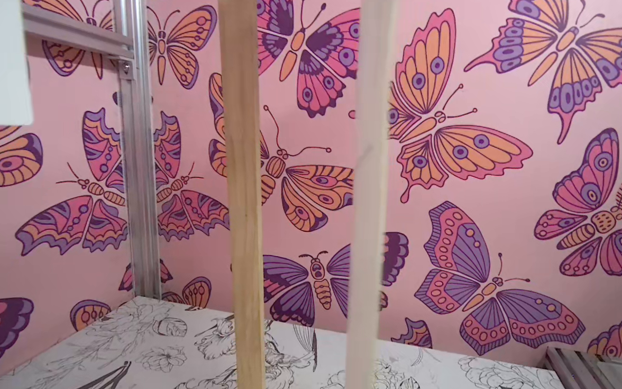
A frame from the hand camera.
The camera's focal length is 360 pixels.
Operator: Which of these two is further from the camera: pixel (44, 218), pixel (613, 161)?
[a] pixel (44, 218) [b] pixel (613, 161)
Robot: [a]
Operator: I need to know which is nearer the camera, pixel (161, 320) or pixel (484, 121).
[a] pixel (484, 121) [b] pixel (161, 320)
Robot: [a]
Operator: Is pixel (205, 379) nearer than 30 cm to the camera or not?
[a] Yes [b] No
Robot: [b]
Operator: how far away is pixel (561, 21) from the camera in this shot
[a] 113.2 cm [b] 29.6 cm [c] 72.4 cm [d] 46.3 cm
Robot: [d]
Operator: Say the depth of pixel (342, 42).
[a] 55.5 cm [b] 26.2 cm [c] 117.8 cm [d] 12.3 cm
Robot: [a]
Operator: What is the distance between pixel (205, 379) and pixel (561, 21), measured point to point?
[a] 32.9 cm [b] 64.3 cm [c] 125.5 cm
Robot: [b]
